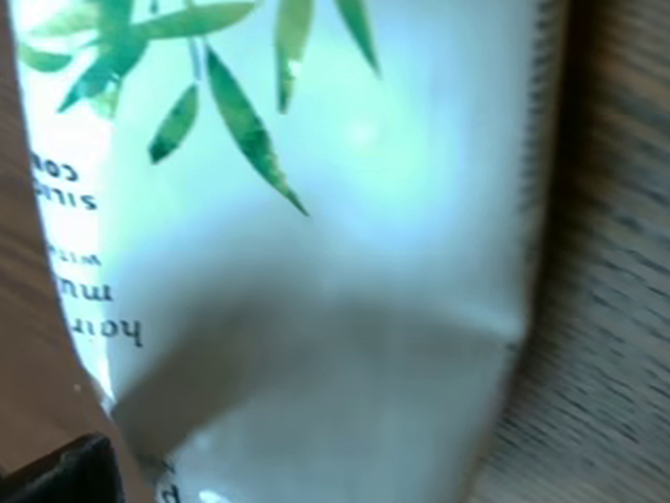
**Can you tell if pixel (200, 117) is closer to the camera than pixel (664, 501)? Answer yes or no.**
yes

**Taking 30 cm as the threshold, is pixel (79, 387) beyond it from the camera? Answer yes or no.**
no

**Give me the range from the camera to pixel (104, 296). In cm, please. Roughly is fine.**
9 cm

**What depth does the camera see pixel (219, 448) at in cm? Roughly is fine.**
10 cm

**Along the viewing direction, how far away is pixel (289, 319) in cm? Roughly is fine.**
9 cm

